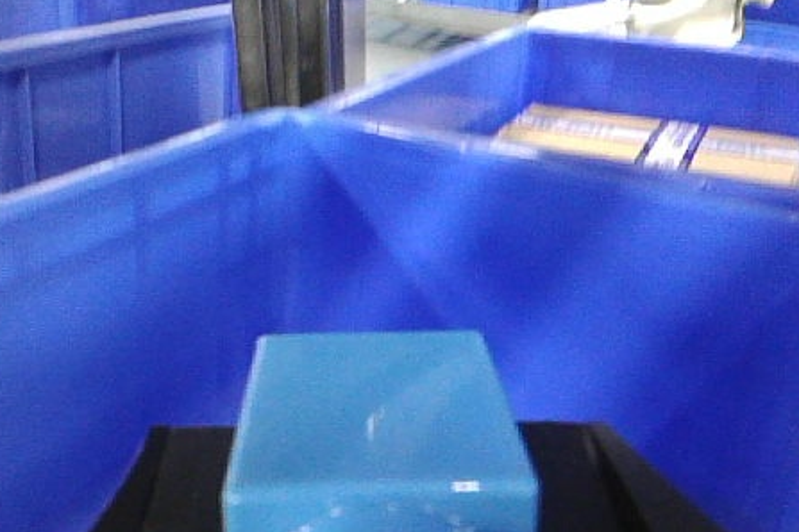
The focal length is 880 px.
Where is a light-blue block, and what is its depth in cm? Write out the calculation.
Location: (378, 440)
Opposite edges: (224, 522), (537, 517)
Span in the image = √((537 − 224)² + (522 − 517)²) = 313 px
Actual span ≈ 3.1 cm
Distance = focal length × actual span ÷ span in the image = 880 × 3.1 ÷ 313 = 8.7 cm
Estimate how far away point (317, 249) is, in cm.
51.5
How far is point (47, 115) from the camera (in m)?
0.660
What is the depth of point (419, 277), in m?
0.491
